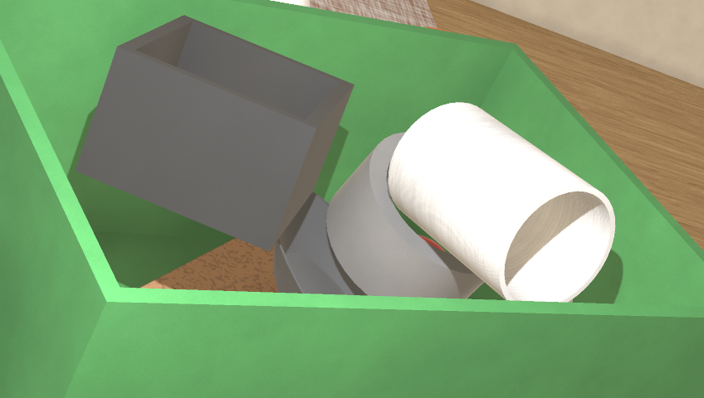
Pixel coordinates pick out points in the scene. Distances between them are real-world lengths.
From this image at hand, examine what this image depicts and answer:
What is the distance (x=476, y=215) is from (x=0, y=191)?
9.23 inches

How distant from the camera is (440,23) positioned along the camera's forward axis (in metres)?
3.422

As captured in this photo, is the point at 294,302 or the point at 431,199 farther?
the point at 431,199

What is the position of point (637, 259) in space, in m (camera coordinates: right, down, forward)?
(0.162, 0.035, 0.813)

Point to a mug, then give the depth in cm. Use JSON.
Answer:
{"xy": [491, 198], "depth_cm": 70.9}

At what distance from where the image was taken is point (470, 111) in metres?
0.768

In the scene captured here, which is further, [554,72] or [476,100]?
[554,72]

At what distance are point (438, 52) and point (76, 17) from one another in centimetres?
23.8

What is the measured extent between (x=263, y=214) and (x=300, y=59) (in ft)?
0.631

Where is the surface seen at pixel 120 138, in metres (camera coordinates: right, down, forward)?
(-0.108, -0.028, 0.667)

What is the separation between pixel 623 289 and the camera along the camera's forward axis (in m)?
0.820

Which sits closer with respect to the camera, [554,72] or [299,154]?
[299,154]

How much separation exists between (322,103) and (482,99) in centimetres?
24.8

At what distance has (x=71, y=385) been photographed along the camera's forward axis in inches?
21.52

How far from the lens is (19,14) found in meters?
0.732

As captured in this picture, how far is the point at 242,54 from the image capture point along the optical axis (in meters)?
0.763

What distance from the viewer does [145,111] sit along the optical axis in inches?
26.06

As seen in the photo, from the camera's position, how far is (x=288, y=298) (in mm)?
578
